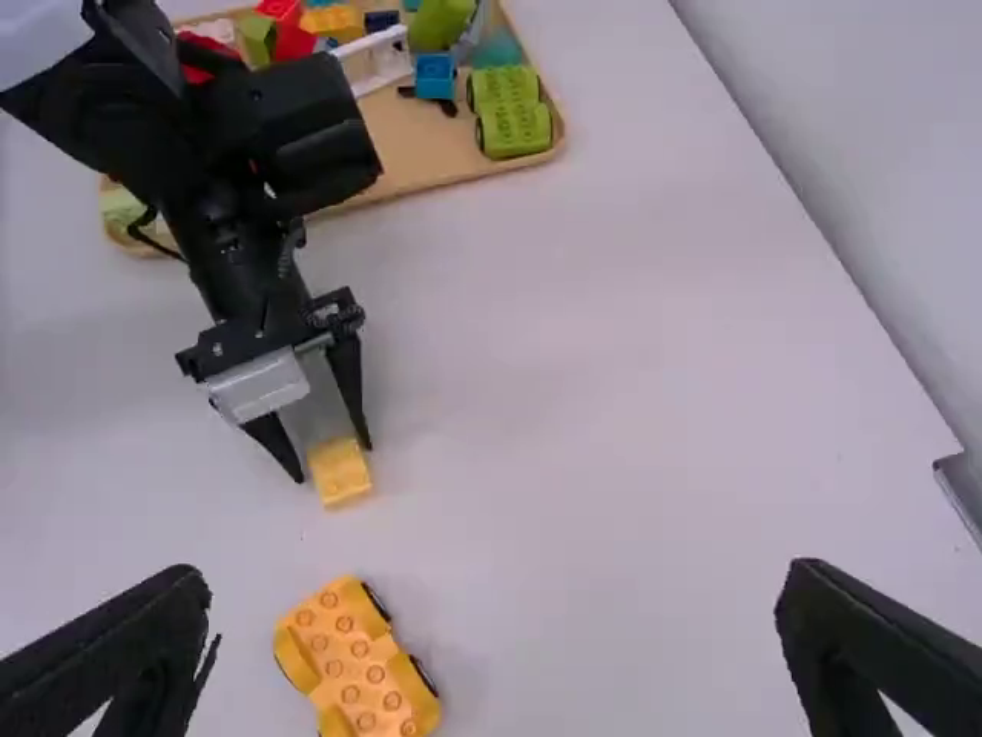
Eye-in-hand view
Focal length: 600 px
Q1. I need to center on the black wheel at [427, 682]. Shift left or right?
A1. left

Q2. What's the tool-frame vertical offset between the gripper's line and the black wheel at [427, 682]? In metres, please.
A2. 0.213 meters down

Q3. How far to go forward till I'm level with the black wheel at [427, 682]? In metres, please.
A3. approximately 0.145 meters

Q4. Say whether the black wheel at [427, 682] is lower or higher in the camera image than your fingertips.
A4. lower

